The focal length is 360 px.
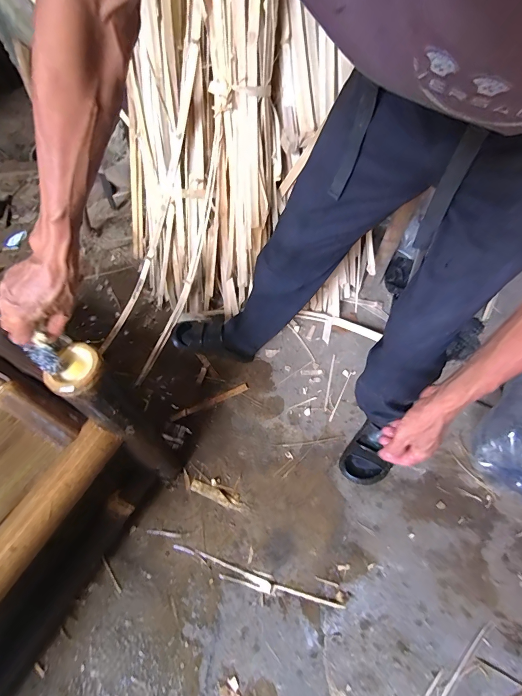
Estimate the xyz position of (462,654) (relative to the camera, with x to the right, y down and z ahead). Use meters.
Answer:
(0.388, 0.591, 0.673)

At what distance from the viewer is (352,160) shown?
0.530 meters

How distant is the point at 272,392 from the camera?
1004 millimetres

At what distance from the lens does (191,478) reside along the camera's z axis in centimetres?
88.0

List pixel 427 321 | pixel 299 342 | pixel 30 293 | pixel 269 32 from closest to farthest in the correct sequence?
pixel 30 293 < pixel 427 321 < pixel 269 32 < pixel 299 342

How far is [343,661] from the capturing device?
0.671 meters

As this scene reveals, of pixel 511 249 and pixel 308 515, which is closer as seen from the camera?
pixel 511 249

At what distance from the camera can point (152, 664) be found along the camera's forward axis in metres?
0.681

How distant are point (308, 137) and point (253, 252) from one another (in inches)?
12.27

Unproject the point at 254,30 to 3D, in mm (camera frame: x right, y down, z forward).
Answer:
(-13, -652, 745)

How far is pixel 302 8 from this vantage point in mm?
779

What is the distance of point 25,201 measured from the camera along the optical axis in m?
1.638

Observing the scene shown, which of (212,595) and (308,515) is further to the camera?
(308,515)

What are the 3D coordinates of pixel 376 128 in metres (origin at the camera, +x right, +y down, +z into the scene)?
(0.157, -0.296, 0.486)

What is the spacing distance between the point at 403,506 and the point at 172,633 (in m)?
0.560

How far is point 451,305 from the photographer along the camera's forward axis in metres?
0.460

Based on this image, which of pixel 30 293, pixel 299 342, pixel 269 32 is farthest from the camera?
pixel 299 342

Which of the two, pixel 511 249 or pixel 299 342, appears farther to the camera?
pixel 299 342

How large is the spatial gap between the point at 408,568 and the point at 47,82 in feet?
3.183

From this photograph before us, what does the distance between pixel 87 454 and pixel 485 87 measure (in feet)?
2.057

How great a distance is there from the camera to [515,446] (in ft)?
2.299

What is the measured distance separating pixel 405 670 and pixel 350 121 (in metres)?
0.952

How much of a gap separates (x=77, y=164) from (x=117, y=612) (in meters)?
0.829
